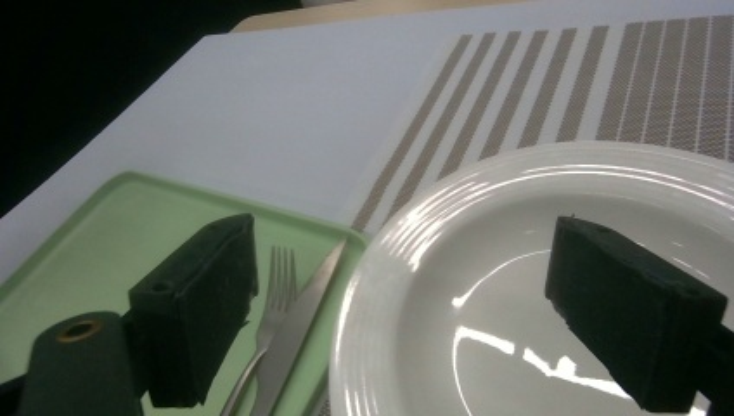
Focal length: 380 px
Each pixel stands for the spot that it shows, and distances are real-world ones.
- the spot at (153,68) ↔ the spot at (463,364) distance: 897 millimetres
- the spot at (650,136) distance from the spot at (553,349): 149 millimetres
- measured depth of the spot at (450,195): 214 millimetres
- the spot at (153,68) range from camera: 812 millimetres
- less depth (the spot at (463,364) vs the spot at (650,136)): The spot at (463,364)
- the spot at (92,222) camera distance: 403 millimetres
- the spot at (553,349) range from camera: 169 millimetres
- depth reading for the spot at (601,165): 190 millimetres
